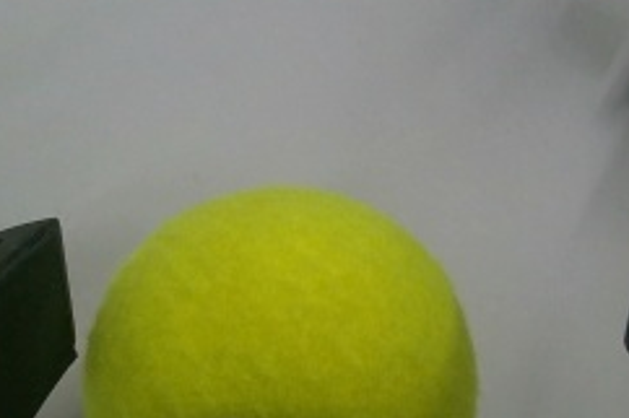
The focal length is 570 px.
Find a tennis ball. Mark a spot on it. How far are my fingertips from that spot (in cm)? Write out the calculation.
Where the fingertips would meet: at (339, 241), depth ≈ 11.2 cm
Tennis ball: at (279, 388), depth ≈ 6.9 cm
Ahead = object depth - fingertip depth = 6.9 - 11.2 = -4.3 cm
Right of the fingertips ≈ -1.1 cm
Down from the fingertips ≈ 1.7 cm
Straight-line distance = sqrt(ahead^2 + right^2 + down^2) = sqrt((-4.3)^2 + (-1.1)^2 + 1.7^2) = 4.8 cm
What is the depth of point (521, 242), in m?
0.176
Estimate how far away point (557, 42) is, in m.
0.230
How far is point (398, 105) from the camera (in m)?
0.188
